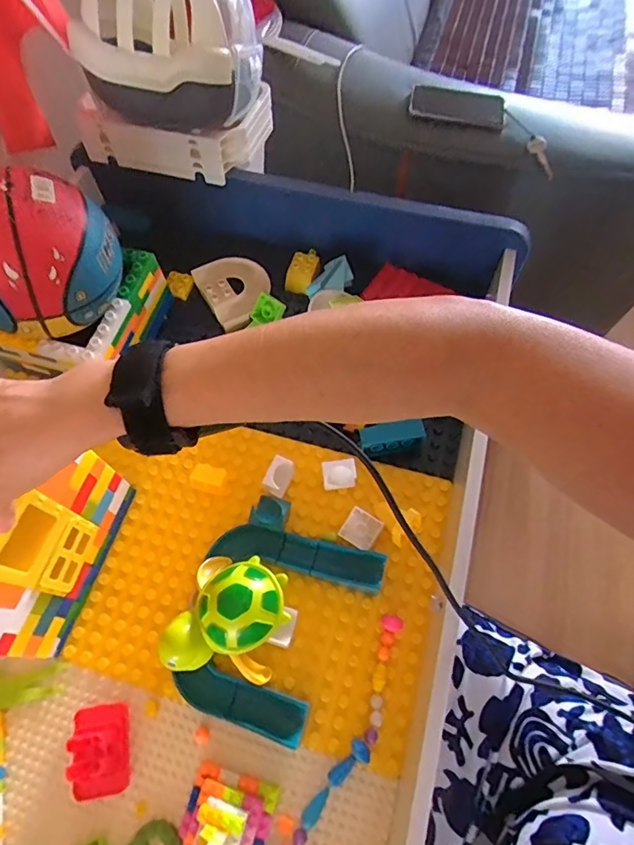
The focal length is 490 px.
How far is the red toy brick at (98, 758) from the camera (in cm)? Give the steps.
Opposite edges: (98, 704), (98, 799)
Physical size ≈ 7.6 cm
Size in pixels = 799 - 704 = 95 px
Distance = focal length * physical size / size in pixels = 490 * 7.6 / 95 = 39.2 cm
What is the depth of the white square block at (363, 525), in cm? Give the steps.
Opposite edges: (345, 520), (376, 540)
Physical size ≈ 3.5 cm
Size in pixels = sqrt((376 - 345)^2 + (540 - 520)^2) = 37 px
Distance = focal length * physical size / size in pixels = 490 * 3.5 / 37 = 46.4 cm
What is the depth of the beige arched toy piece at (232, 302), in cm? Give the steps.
Opposite edges: (204, 264), (244, 327)
Physical size ≈ 8.9 cm
Size in pixels = sqrt((244 - 204)^2 + (327 - 264)^2) = 75 px
Distance = focal length * physical size / size in pixels = 490 * 8.9 / 75 = 58.1 cm
